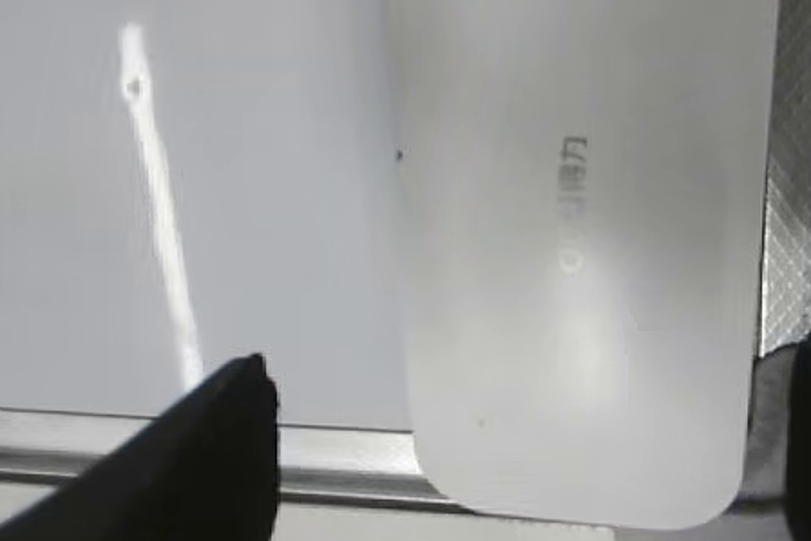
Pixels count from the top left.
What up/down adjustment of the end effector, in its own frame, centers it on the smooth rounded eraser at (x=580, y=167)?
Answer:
2.0 centimetres up in the wrist view.
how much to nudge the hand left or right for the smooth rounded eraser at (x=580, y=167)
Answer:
For the smooth rounded eraser at (x=580, y=167): 1.0 centimetres to the right.
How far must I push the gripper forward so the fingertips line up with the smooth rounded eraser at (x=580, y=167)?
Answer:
4.1 centimetres from the fingertips.
